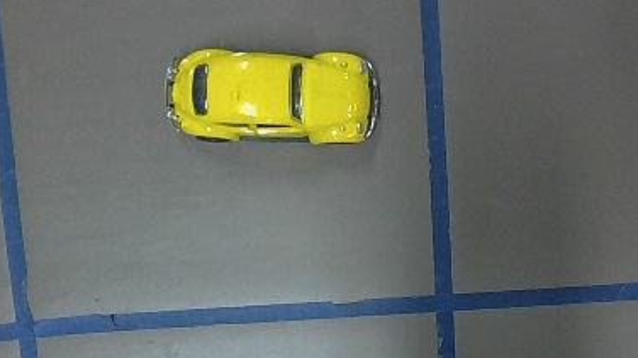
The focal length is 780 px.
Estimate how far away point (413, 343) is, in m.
0.454
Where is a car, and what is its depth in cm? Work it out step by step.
Position in the image: (226, 95)
Endpoints: (167, 94), (377, 98)
Apparent size = √((377 − 167)² + (98 − 94)²) = 210 px
Actual size ≈ 11.5 cm
Depth = focal length × actual size ÷ apparent size = 780 × 11.5 ÷ 210 = 42.7 cm
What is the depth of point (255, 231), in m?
0.448
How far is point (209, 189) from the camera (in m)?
0.445
